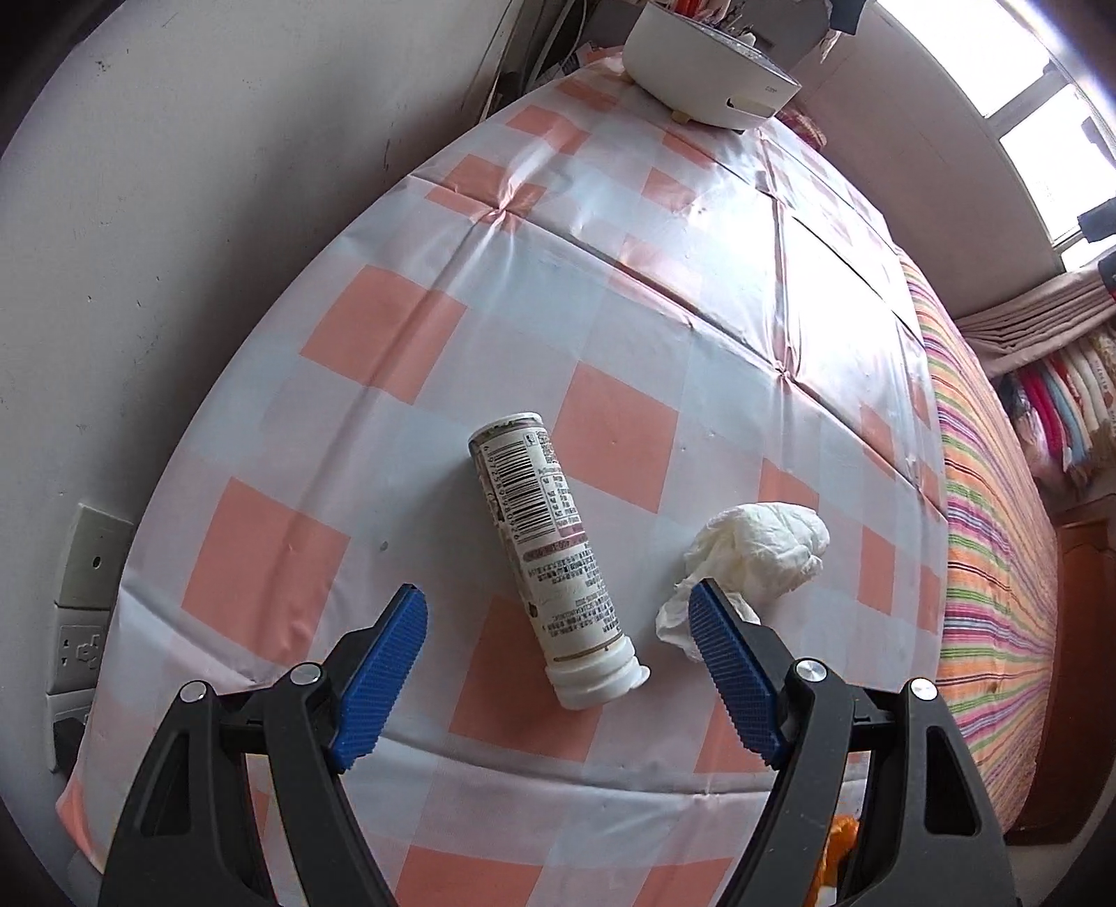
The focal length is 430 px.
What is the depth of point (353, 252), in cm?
16.6
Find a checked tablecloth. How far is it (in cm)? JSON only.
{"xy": [390, 335], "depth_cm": 16.3}
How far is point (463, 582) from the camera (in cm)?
14.8
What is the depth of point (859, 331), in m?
0.315
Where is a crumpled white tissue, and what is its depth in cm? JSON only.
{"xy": [760, 550], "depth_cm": 15.2}
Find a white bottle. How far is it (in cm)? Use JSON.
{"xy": [550, 557], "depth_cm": 13.3}
